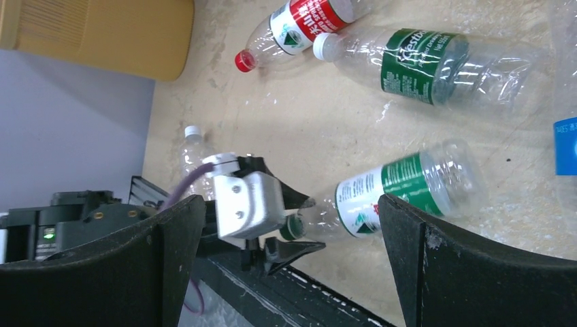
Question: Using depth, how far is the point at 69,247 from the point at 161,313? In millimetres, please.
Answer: roughly 131 mm

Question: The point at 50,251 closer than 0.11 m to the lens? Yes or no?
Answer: no

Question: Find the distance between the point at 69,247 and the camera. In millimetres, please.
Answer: roughly 187 mm

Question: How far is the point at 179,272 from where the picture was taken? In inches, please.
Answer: roughly 4.6 in

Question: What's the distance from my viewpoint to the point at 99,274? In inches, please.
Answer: roughly 2.7 in

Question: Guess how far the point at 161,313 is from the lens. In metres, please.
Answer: roughly 0.101 m

